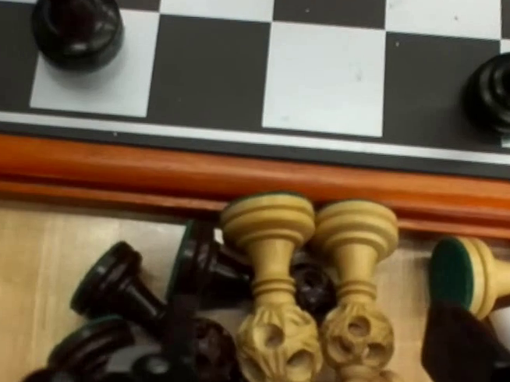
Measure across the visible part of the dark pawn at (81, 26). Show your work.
True size ~ 2.9 cm
Edges: (32, 26), (122, 26)
Size in the image = 122 - 32 = 90 px
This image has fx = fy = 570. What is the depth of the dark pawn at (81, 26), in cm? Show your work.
Distance = focal length * true size / size in the image = 570 * 2.9 / 90 = 18.4 cm
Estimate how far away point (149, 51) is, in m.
0.196
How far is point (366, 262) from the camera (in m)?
0.175
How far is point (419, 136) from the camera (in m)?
0.188
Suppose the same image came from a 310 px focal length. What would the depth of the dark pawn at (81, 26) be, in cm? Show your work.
Distance = focal length * true size / size in the image = 310 * 2.9 / 90 = 10.0 cm
